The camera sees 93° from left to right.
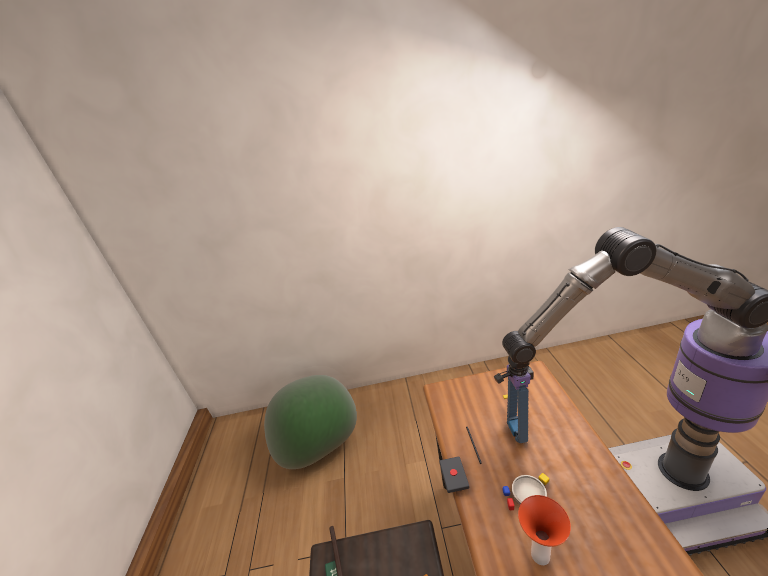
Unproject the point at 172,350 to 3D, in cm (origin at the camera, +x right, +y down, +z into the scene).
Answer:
(-149.6, 44.2, 256.0)

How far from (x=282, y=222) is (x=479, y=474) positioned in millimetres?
1701

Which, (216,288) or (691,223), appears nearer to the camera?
(216,288)

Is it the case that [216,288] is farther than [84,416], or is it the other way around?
[216,288]

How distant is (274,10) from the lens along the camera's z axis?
171.6 cm

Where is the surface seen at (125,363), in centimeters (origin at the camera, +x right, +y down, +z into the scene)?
(-156.1, 45.6, 218.5)

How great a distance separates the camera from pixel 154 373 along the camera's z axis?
2.43 meters

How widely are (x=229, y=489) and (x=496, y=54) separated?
3.02 m

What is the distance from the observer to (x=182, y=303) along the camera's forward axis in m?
2.39

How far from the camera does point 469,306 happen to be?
266.7 centimetres

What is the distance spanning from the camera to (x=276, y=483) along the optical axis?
91.21 inches

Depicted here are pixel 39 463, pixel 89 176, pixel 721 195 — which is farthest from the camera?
pixel 721 195

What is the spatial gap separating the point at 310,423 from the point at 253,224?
1.24 metres

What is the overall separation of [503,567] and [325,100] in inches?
83.31

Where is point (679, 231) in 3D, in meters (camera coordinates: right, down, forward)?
(2.090, -0.400, 2.560)

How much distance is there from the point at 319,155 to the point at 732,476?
259.8 cm

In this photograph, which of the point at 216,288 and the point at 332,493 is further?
the point at 216,288

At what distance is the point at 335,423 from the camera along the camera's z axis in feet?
7.20

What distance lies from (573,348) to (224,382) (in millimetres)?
2742

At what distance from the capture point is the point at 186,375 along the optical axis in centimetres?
267.8

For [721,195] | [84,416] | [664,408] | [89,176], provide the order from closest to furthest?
[84,416] < [89,176] < [664,408] < [721,195]

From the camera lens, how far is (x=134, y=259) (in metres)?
2.22

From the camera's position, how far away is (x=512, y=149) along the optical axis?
7.065ft
